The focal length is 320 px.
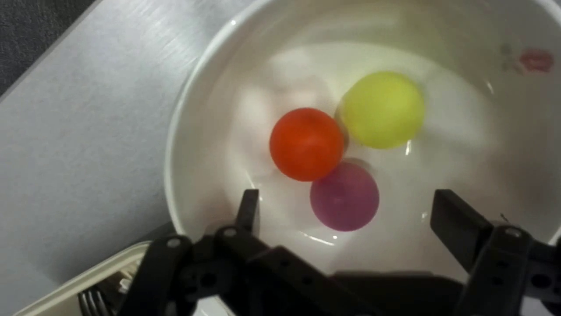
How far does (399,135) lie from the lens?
16.4 centimetres

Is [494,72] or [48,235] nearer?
[494,72]

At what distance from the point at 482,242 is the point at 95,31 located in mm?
214

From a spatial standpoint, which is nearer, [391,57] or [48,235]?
[391,57]

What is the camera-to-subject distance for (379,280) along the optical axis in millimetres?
94

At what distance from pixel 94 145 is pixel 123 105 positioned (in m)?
0.036

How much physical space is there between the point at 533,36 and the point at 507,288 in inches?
4.49

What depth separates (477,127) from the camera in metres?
0.179

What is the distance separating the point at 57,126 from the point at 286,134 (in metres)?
0.149

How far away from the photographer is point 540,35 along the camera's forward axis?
0.135m

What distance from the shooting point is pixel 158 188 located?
222 mm

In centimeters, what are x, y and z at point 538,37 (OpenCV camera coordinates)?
(10.9, -5.2, 13.7)

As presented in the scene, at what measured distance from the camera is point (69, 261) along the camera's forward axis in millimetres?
251

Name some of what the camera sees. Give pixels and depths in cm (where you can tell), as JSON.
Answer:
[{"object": "red-orange ball", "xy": [307, 145], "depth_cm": 16.0}, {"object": "white bowl", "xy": [197, 132]}, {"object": "yellow ball", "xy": [381, 109], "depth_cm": 15.8}, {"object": "purple ball", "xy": [344, 197], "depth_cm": 18.3}]

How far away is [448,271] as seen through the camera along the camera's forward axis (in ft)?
0.572

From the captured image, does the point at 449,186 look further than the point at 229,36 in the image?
Yes

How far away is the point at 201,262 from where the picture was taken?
0.111m

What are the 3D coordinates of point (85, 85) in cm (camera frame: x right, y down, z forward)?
(-11.7, -4.4, 19.2)
